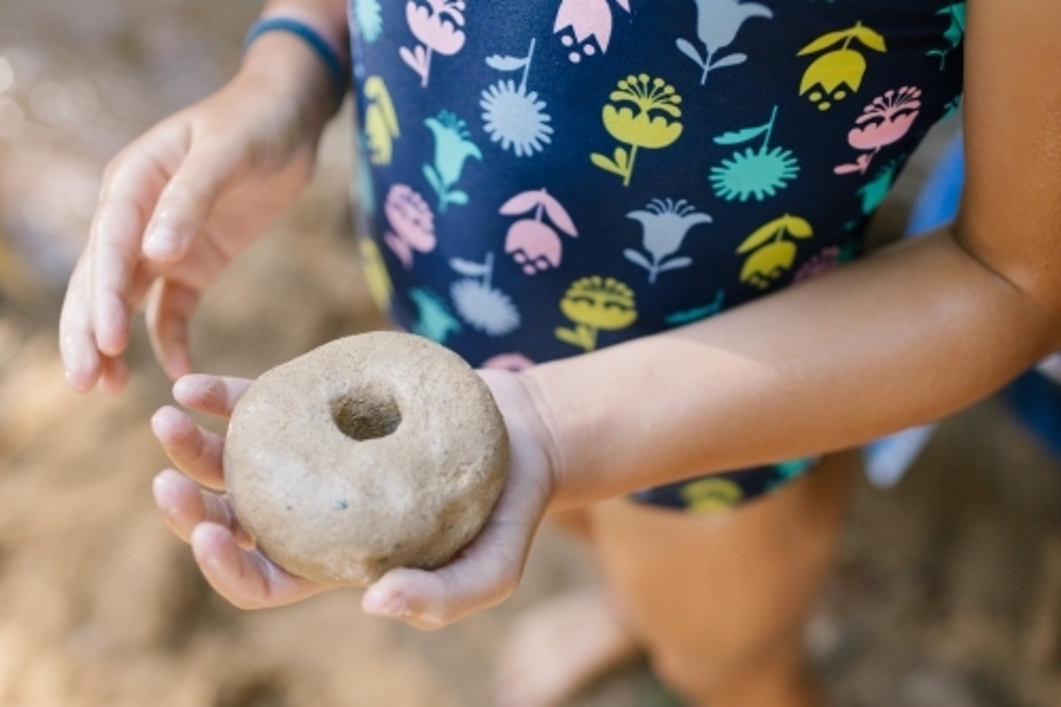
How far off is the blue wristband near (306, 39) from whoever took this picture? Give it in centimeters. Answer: Around 58.5 centimeters.
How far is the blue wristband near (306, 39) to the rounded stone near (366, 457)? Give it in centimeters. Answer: Around 21.3 centimeters.
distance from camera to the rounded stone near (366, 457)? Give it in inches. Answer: Around 17.4 inches.
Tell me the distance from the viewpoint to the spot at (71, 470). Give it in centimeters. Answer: Around 83.2 centimeters.
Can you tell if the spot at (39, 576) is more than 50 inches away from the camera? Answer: No.
